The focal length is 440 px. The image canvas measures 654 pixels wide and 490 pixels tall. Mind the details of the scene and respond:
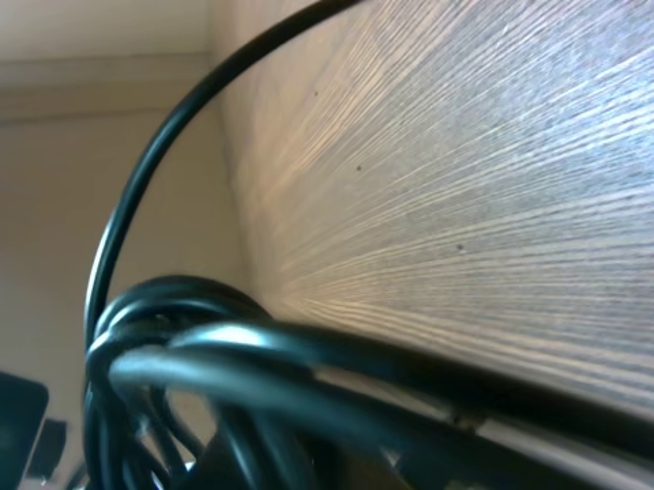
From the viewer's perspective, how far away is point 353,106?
0.912ft

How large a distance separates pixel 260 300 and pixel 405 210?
0.543 meters

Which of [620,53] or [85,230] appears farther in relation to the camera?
[85,230]

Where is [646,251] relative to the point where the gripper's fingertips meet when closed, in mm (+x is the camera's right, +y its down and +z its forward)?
(93, -33, 30)

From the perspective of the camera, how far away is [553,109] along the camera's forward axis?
0.144 m

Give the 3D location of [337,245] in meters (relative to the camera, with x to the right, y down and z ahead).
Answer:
(0.007, 0.000, 0.350)

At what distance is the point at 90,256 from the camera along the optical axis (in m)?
0.762

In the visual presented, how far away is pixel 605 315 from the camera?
0.139m

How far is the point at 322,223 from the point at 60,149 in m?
0.643

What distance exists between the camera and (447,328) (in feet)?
0.731

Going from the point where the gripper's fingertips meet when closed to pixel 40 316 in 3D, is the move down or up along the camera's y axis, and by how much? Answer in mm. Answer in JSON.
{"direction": "down", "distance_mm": 90}

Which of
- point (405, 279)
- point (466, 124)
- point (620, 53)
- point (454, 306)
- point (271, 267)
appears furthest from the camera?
point (271, 267)

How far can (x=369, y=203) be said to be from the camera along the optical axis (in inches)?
11.05

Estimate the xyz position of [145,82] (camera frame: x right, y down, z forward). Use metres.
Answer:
(-0.349, -0.313, 0.821)

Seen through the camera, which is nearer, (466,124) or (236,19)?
(466,124)

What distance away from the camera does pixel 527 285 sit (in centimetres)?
16.7

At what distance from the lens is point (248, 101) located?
0.572 m

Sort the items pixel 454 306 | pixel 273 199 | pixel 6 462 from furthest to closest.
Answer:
1. pixel 273 199
2. pixel 454 306
3. pixel 6 462

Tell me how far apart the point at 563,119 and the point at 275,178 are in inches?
15.32

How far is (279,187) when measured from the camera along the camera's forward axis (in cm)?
49.2

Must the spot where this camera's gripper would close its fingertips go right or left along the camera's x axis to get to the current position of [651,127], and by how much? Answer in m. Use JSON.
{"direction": "right", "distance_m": 0.089}

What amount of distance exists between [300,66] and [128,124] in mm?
576

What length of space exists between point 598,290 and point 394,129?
0.433 feet

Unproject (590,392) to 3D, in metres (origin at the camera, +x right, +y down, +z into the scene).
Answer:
(0.086, 0.048, 0.150)

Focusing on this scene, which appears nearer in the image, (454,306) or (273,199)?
(454,306)

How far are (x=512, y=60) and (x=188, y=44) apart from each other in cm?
80.5

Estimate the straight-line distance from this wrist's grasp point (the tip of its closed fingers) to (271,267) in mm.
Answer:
520
